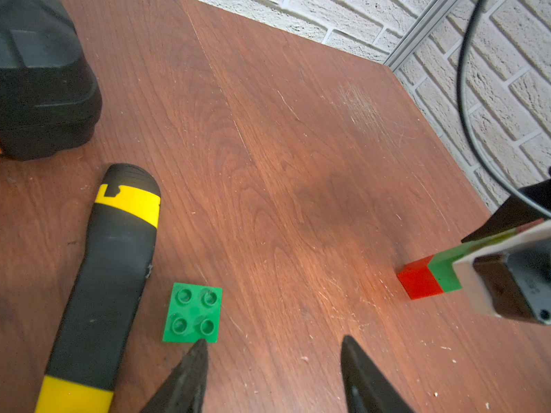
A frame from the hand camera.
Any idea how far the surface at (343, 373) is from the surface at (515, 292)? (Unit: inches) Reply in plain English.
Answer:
The surface at (343, 373) and the surface at (515, 292) are 5.1 in apart.
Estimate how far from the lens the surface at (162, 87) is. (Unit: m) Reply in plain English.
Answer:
The depth of the surface at (162, 87) is 0.240 m.
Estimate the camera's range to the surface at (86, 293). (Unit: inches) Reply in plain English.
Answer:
The surface at (86, 293) is at a depth of 5.0 in.
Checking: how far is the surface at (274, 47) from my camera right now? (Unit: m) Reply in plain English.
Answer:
Along the camera's viewing axis, the surface at (274, 47) is 0.393 m out.
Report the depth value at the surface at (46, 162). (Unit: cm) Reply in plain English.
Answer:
The surface at (46, 162) has a depth from the camera of 16.0 cm.
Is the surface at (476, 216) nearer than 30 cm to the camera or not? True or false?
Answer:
false
